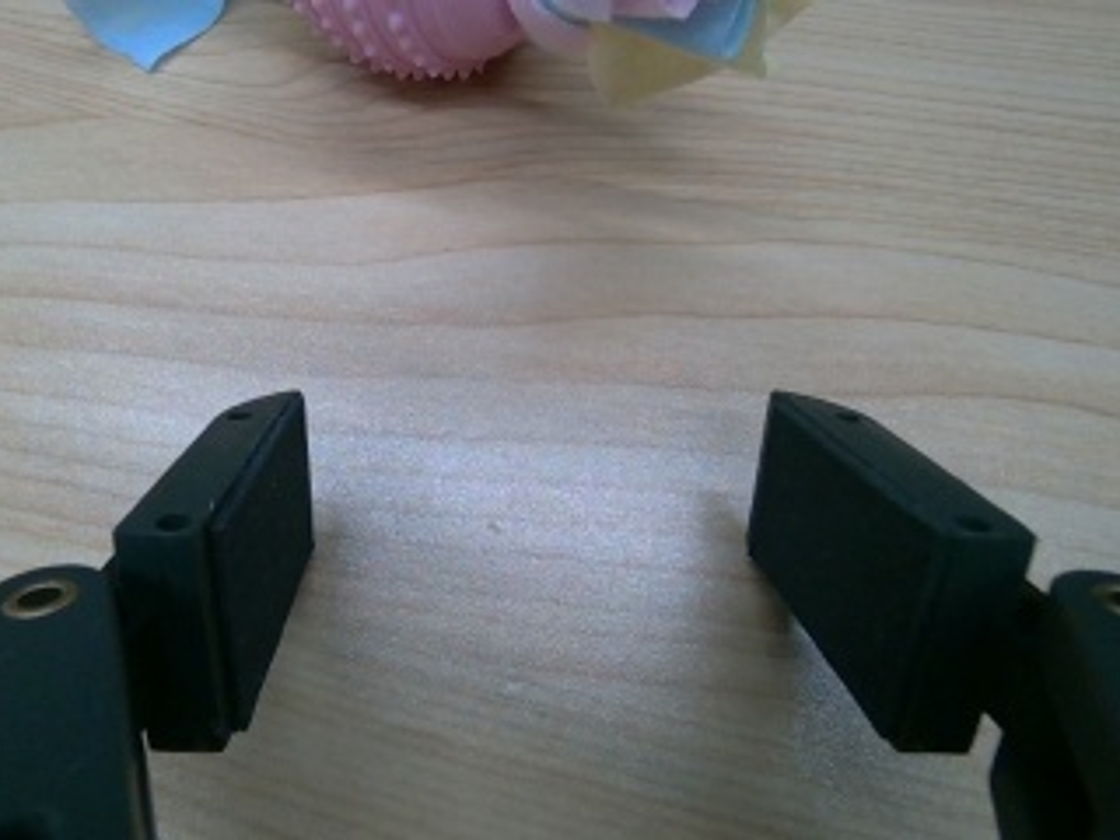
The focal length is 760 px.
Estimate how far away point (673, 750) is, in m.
0.093
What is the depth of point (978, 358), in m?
0.121
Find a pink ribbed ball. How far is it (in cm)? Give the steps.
Pixel: (425, 40)
Opposite edges: (330, 40), (519, 40)
Size in pixels = 519 - 330 = 189 px
Real size: about 3.5 cm
Distance from the camera = focal length * real size / size in pixels = 760 * 3.5 / 189 = 14.1 cm
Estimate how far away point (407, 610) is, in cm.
10.1
